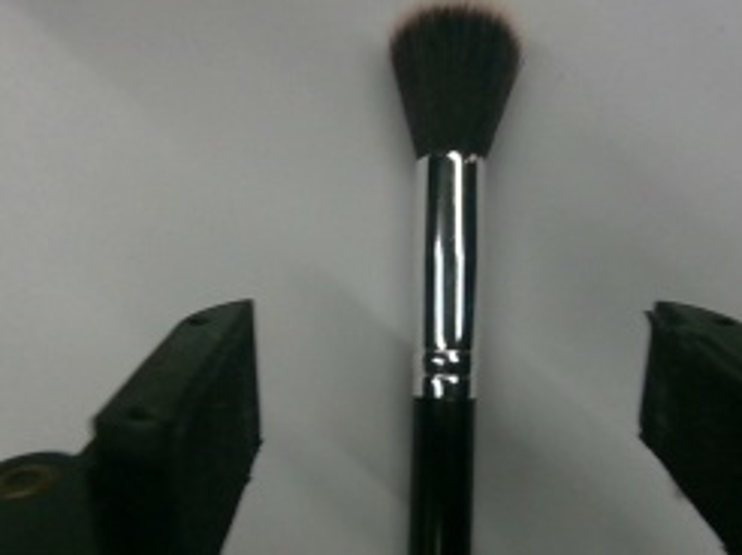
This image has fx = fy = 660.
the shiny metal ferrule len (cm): 4.5
